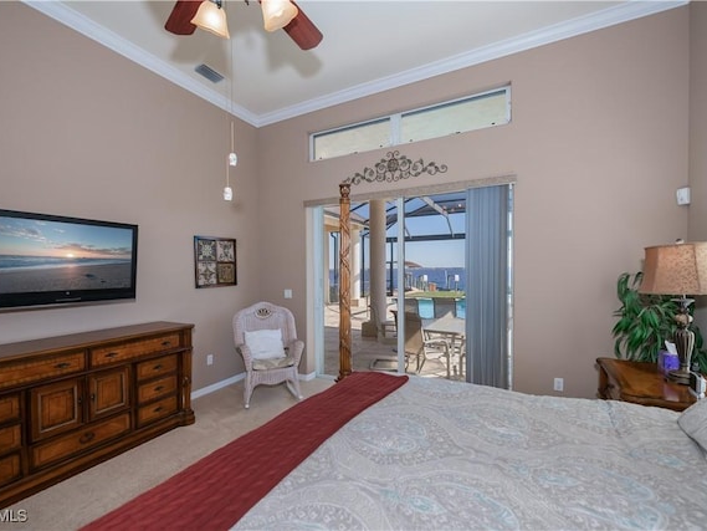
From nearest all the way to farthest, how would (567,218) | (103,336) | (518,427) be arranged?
(518,427) → (103,336) → (567,218)

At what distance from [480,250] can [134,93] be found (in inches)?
145

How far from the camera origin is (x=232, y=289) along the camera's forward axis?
162 inches

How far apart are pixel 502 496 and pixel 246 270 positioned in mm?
3864

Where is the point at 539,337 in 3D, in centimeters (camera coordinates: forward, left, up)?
(309, -170, -66)

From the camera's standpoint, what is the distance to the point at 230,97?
3.91m

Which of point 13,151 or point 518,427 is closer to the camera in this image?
point 518,427

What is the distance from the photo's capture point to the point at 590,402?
5.68 ft

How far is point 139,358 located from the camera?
2.59m

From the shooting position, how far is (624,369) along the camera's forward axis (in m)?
2.26

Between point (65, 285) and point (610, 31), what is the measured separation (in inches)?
192

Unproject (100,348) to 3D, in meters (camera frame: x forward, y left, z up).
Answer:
(2.33, 1.87, -0.61)

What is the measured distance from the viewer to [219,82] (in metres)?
3.62

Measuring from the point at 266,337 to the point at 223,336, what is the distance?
69cm

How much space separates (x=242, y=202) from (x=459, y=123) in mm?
2747

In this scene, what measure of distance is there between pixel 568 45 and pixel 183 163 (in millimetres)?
3868

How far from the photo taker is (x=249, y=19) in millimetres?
2694

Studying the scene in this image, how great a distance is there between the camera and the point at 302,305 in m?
4.22

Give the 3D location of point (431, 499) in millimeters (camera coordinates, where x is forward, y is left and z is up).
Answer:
(983, -229, -692)

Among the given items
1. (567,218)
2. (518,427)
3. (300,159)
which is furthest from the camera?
(300,159)

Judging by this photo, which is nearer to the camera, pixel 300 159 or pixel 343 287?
pixel 343 287

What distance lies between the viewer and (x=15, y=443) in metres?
1.91
